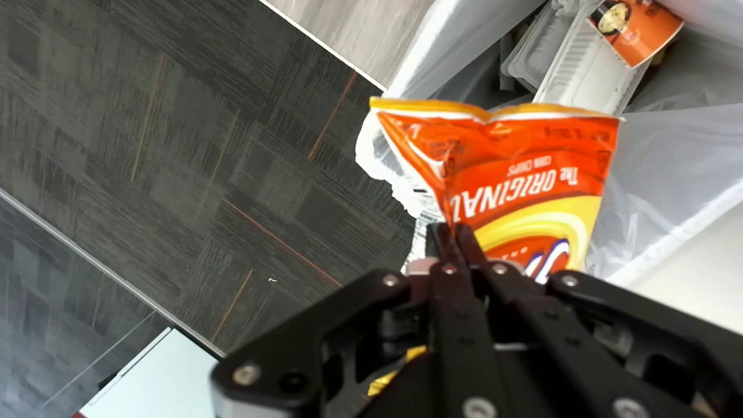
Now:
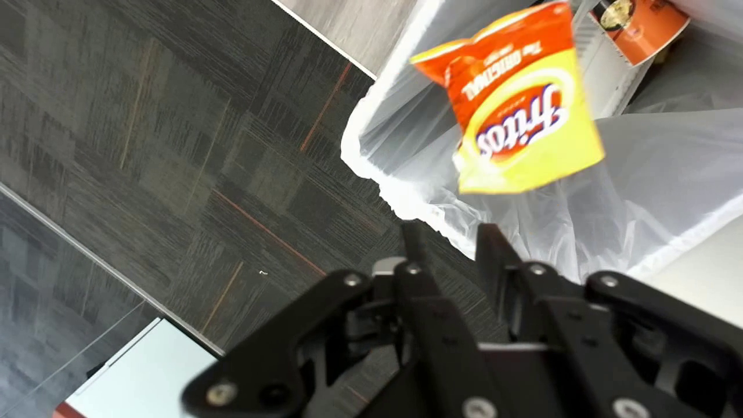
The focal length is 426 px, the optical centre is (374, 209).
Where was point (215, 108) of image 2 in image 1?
[224, 120]
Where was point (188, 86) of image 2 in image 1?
[198, 98]
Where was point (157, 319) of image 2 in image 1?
[167, 329]
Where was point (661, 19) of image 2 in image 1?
[656, 23]
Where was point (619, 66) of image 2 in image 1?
[617, 68]
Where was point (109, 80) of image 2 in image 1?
[121, 95]
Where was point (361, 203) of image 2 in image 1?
[368, 208]
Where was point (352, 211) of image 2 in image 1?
[359, 216]
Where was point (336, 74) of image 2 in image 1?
[342, 83]
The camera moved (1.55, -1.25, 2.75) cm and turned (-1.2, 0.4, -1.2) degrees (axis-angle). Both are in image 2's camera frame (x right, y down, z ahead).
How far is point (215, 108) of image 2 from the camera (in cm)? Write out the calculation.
Same point in image 1: (224, 120)
Lens distortion: small
Without the rotation = (224, 120) rotated by (1.2, -0.4, 1.2) degrees = (222, 107)
Shift in x = 222 - 215 = 7 px, too small to triangulate
Estimated depth ~ 145.5 cm
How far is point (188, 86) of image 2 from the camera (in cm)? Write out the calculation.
Same point in image 1: (198, 98)
Lens distortion: small
Without the rotation = (198, 98) rotated by (1.2, -0.4, 1.2) degrees = (196, 84)
Shift in x = 196 - 188 = 8 px, too small to triangulate
Estimated depth ~ 145.0 cm
